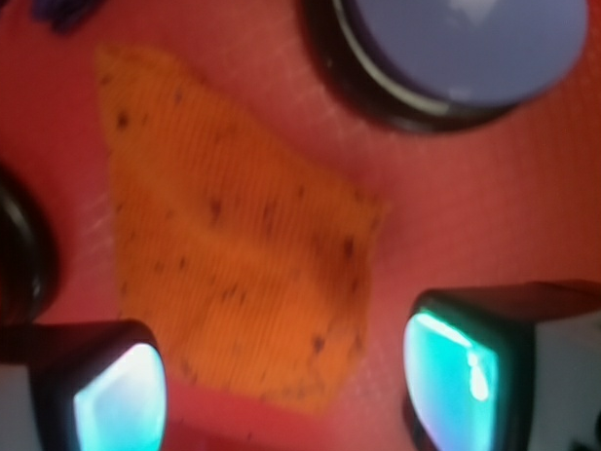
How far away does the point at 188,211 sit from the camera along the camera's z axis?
0.09 meters

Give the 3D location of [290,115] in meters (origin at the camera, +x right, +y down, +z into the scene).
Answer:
(-0.003, -0.035, 0.101)

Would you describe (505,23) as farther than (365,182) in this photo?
No

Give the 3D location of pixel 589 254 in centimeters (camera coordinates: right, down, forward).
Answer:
(11.7, 1.2, 12.4)

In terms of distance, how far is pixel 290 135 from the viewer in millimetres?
103

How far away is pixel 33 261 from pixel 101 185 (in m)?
0.04

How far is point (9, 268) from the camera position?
98 mm

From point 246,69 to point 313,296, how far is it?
0.232ft

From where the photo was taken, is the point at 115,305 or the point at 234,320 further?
the point at 115,305

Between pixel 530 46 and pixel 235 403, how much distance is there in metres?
0.17

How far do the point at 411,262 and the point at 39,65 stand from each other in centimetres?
14.6

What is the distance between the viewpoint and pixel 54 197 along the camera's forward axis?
4.24 inches

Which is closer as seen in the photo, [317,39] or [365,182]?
[317,39]

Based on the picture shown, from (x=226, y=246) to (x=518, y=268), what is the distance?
11.2 centimetres

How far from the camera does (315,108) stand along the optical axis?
3.99 inches

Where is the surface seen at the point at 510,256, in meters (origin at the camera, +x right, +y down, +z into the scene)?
(0.080, 0.012, 0.122)

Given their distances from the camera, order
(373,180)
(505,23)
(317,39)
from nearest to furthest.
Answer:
(505,23), (317,39), (373,180)

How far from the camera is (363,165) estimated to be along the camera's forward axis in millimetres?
108

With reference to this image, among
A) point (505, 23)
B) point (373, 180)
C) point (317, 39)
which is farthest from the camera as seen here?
point (373, 180)

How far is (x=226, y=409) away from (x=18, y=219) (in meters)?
0.12

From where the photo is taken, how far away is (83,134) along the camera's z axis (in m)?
0.10

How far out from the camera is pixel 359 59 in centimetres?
8.2

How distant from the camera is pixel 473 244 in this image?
12.0 centimetres
